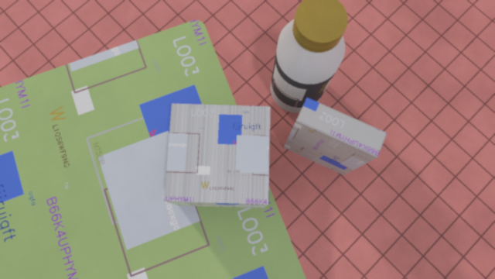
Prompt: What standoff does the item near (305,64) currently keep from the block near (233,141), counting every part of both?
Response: 0.02 meters.

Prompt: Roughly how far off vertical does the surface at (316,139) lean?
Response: 0 degrees.

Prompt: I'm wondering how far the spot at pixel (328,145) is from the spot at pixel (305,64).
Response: 0.05 meters.

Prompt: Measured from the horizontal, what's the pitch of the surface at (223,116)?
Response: 0 degrees.

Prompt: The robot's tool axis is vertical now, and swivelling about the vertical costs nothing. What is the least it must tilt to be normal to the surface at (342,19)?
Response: 0 degrees.

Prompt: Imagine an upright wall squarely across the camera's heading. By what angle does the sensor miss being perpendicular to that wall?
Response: 13 degrees.

